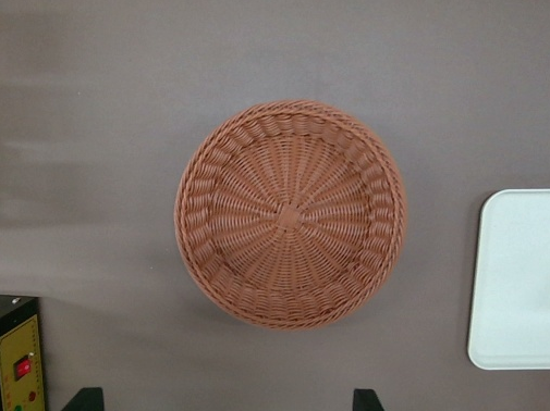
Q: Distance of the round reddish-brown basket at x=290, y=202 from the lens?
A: 22.6 inches
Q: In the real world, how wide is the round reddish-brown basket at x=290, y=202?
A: 11.5 inches
